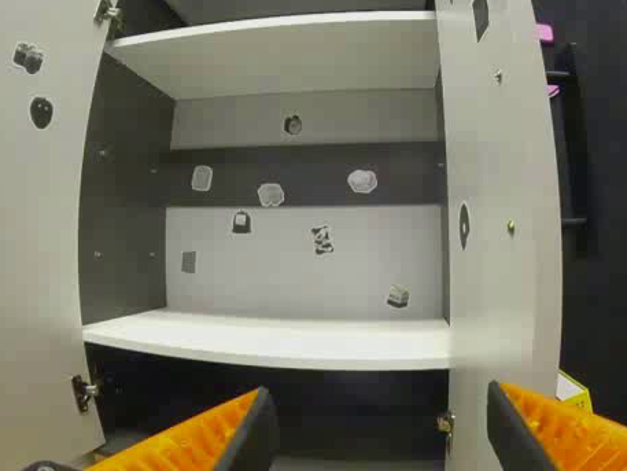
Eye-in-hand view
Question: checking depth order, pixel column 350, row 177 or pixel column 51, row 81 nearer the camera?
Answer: pixel column 51, row 81

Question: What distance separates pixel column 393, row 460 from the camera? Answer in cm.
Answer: 51.9

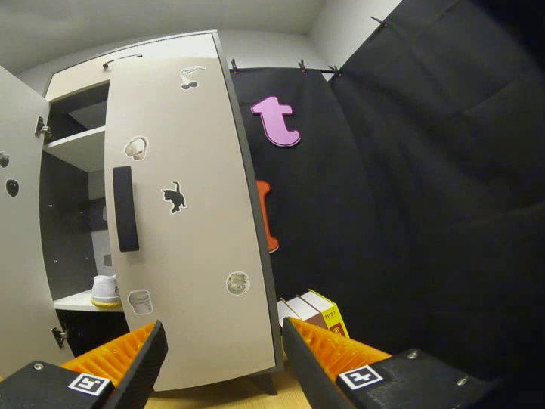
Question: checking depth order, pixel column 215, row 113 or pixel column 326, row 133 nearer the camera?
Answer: pixel column 215, row 113

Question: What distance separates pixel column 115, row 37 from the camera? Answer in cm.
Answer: 115.4

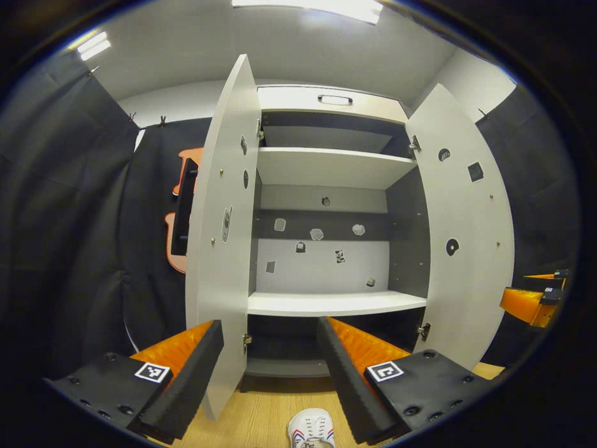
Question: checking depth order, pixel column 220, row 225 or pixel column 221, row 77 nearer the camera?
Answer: pixel column 220, row 225

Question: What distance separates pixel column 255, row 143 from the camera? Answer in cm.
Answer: 49.7

